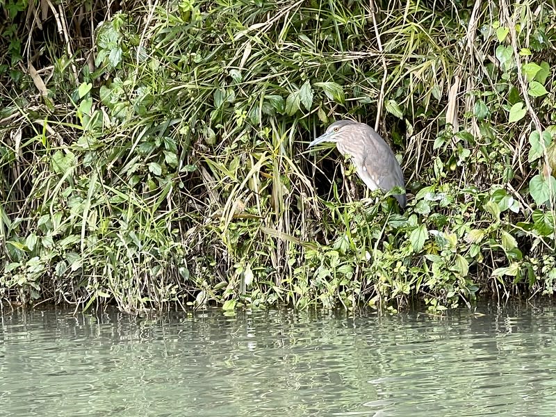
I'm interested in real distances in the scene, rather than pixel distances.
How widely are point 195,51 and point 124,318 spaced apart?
6.31ft

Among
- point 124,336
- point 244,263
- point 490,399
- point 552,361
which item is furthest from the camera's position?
point 244,263

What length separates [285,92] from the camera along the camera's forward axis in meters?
9.61

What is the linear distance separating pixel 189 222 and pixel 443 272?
186cm

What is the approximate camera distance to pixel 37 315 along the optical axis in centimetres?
931

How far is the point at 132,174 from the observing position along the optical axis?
983 cm

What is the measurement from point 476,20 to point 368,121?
1067 millimetres

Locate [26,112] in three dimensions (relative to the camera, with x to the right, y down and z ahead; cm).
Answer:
(-144, -55, 1066)

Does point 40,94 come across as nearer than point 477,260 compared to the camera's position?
No

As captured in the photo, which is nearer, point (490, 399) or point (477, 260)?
point (490, 399)

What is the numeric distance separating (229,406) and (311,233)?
14.4 feet

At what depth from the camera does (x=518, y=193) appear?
8.84 m

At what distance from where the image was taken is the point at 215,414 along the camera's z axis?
481cm

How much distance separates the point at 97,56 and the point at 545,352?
472 cm

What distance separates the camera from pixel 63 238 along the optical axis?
9820 millimetres

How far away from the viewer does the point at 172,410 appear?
4.95m

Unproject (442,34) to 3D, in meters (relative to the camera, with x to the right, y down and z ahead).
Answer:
(0.85, -0.90, 9.70)

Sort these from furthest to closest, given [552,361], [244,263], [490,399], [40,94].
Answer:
1. [40,94]
2. [244,263]
3. [552,361]
4. [490,399]

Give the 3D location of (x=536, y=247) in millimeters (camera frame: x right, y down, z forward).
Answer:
(1210, 180, 8727)

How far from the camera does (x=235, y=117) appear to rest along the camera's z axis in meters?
9.45

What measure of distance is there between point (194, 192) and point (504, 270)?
7.21 ft

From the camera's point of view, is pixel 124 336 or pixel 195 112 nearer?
pixel 124 336

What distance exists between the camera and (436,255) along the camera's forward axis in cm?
847
